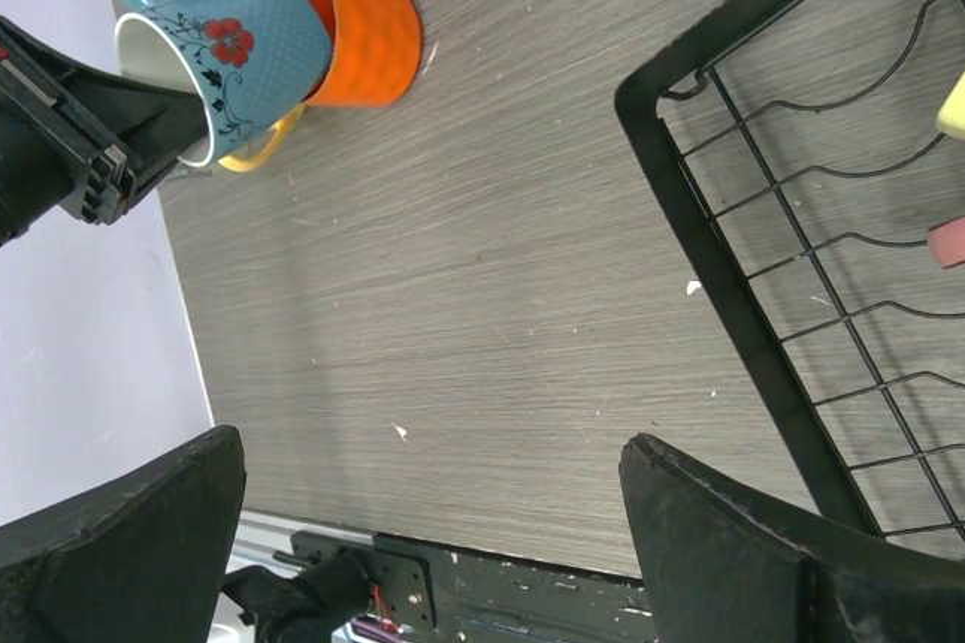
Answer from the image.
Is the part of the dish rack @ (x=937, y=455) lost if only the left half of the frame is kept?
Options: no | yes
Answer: yes
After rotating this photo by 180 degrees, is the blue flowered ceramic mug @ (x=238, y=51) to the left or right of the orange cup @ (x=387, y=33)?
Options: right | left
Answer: right
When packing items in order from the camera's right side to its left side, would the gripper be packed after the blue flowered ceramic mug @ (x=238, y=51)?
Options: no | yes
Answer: no
